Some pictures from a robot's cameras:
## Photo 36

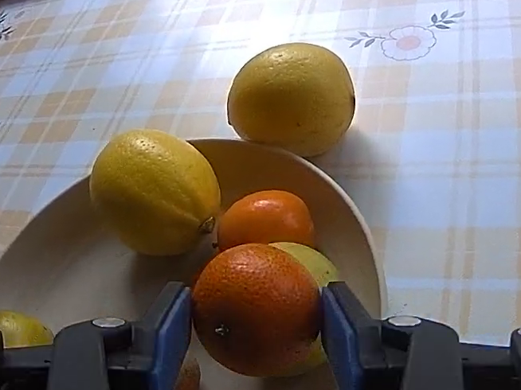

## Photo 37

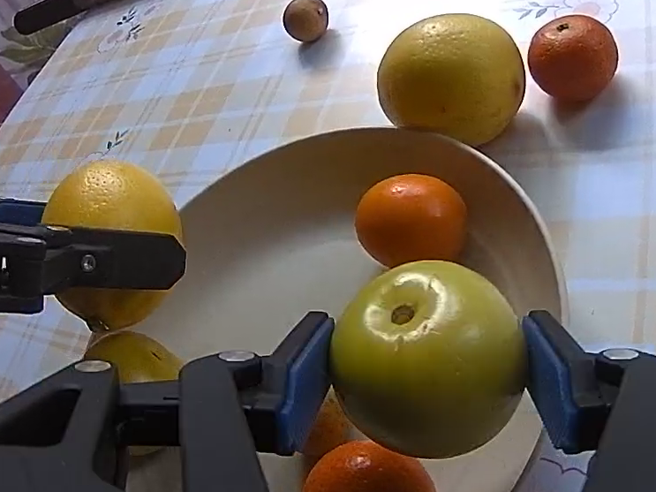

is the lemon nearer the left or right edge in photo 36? left
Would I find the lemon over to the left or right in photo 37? right
